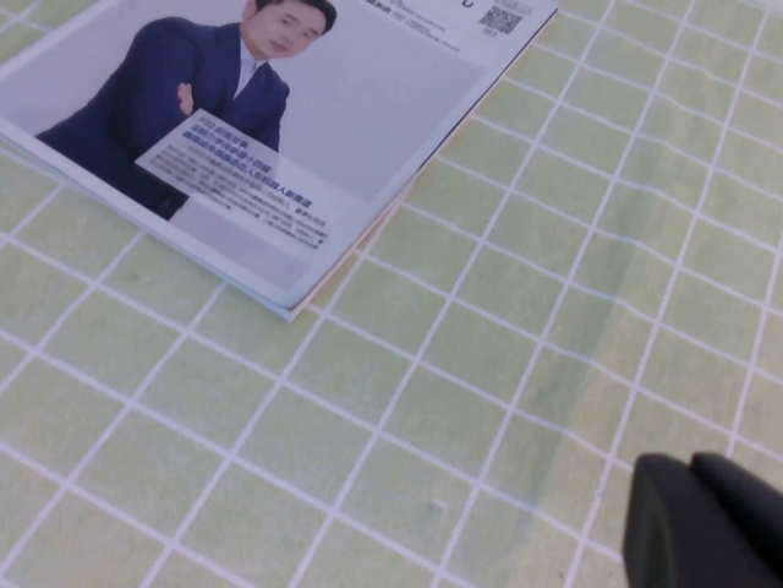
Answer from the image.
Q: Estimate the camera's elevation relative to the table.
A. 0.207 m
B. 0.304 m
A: B
